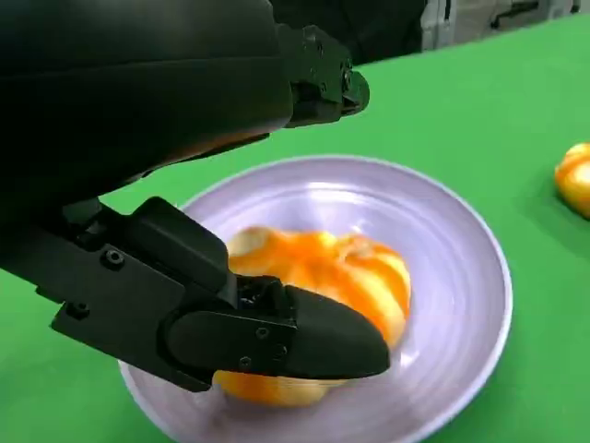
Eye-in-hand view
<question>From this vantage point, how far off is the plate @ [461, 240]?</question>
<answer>The depth is 19.8 centimeters.</answer>
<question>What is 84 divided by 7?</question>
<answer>84 divided by 7 is 12.</answer>
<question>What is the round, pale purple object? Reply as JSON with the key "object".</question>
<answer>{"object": "plate"}</answer>
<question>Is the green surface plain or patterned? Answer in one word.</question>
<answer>Plain</answer>
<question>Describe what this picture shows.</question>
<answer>A black robotic gripper is over a pale purple dish holding orange and cream-coloured items on a green surface, with another similar item off to the right.</answer>
